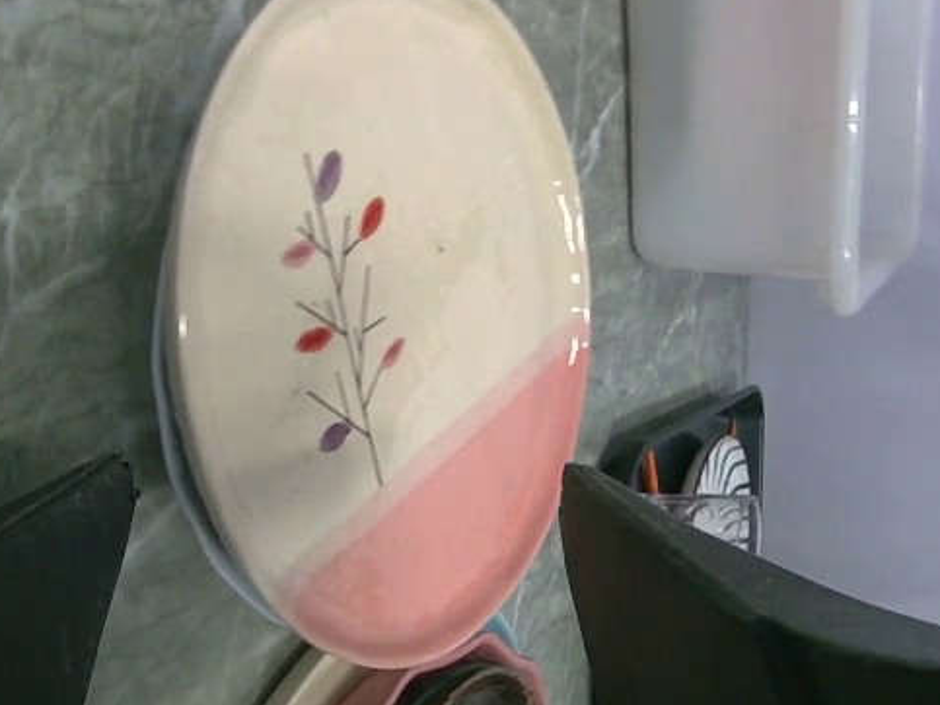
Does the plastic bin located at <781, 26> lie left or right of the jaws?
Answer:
right
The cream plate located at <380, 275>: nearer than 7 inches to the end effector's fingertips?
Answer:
yes
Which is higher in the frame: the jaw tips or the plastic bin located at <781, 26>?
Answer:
the plastic bin located at <781, 26>
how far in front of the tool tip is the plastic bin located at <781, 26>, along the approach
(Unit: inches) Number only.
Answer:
12.0
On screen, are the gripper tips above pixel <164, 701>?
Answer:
yes
